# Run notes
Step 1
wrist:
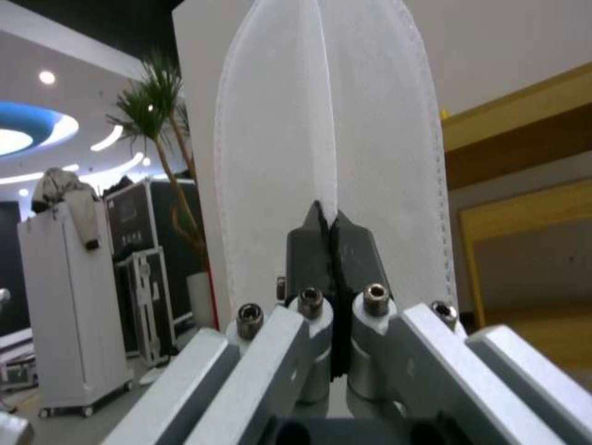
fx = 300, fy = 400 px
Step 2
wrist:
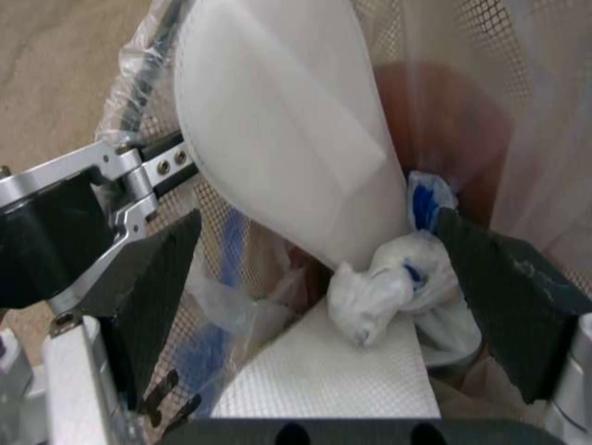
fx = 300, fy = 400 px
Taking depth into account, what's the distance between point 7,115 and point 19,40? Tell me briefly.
Best guess: 0.32 metres.

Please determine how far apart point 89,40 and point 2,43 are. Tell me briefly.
Looks like 0.44 metres.

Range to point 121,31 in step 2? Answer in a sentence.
The camera is 0.98 metres from point 121,31 in step 2.

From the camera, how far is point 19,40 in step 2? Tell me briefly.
Roughly 1.11 metres from the viewpoint.

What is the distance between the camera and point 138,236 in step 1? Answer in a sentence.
I'd estimate 2.82 metres.

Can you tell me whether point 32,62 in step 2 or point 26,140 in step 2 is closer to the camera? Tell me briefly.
Point 26,140 in step 2, by the look of it.

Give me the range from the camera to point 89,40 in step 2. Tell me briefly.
Close to 1.01 metres.

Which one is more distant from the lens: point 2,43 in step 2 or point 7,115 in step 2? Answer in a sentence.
That's point 2,43 in step 2.

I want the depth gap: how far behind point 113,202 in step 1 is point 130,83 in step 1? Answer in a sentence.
My estimate is 1.18 metres.

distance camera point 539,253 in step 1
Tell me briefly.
Roughly 1.50 metres from the viewpoint.

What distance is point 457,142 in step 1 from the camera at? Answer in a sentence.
Point 457,142 in step 1 sits about 1.26 metres away.

